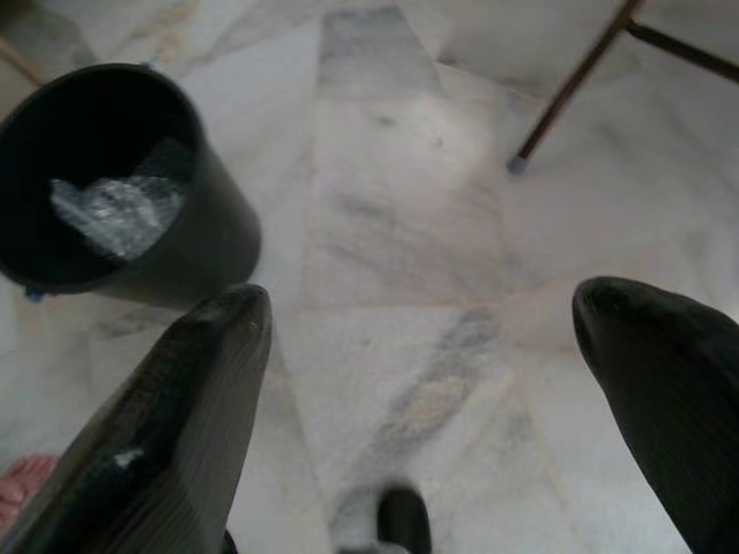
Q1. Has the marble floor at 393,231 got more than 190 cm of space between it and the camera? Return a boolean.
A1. false

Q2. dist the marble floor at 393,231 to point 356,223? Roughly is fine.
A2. 6 cm

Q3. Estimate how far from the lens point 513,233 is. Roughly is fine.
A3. 74 cm

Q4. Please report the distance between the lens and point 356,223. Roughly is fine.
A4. 77 cm

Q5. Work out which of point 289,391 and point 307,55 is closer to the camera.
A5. point 289,391

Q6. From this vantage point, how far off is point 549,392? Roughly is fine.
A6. 68 cm

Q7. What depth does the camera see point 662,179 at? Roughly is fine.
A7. 79 cm

